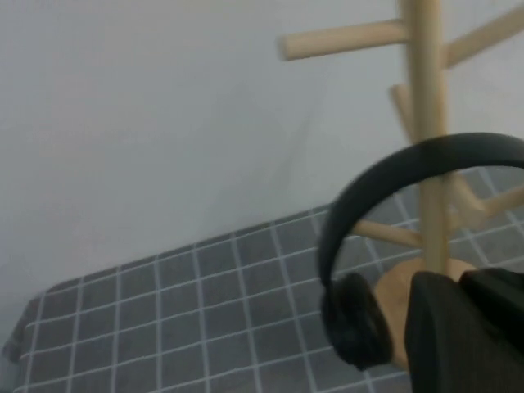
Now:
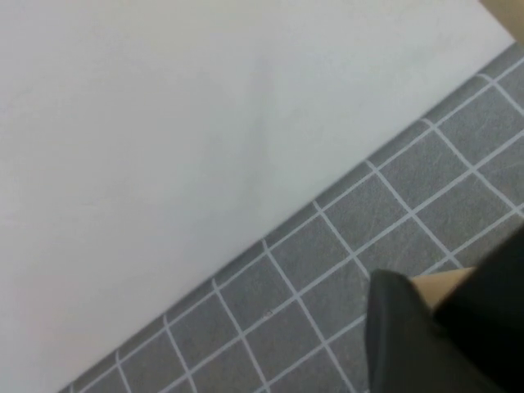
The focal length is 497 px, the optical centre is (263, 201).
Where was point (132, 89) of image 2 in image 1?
[260, 91]
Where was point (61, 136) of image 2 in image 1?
[214, 101]
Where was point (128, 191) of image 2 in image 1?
[230, 147]
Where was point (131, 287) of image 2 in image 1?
[199, 210]
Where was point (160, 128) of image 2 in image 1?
[264, 118]
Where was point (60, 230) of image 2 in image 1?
[184, 153]
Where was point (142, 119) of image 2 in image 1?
[257, 109]
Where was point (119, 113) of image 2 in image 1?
[248, 101]
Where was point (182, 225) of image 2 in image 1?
[248, 183]
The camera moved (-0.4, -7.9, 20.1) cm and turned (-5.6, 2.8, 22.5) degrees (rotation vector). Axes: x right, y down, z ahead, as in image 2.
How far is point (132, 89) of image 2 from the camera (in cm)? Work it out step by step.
Match in image 1: (260, 91)
Lens distortion: small
With the camera's turn undone = (260, 91) rotated by (5.6, -2.8, -22.5) degrees = (183, 54)
Parallax in x = 183 - 132 = 51 px
Pixels from centre = 183 - 263 = -80 px
Depth = (focal length · move right - pixels from centre · move ahead) / parallax = (497 · (-0.4) - (-80) · 20.1) / 51 = (-198.8 - (-1608)) / 51 = 1409.2 / 51 = 27.6 cm
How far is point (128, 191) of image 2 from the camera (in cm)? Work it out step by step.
Match in image 1: (230, 147)
Lens distortion: small
With the camera's turn undone = (230, 147) rotated by (5.6, -2.8, -22.5) degrees = (177, 120)
Parallax in y = 120 - 191 = -71 px
Pixels from centre = 120 - 201 = -81 px
Depth = (focal length · move down - pixels from centre · move ahead) / parallax = (497 · (-7.9) - (-81) · 20.1) / (-71) = (-3926.3 - (-1628.1)) / (-71) = -2298.2 / (-71) = 32.4 cm
